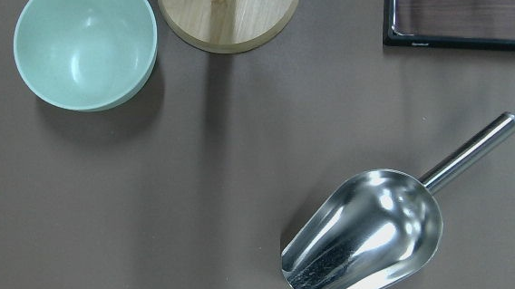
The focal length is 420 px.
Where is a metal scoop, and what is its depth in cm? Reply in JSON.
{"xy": [361, 241], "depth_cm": 38.2}
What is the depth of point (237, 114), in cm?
42.4
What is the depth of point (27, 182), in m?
0.431
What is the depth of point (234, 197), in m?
0.415
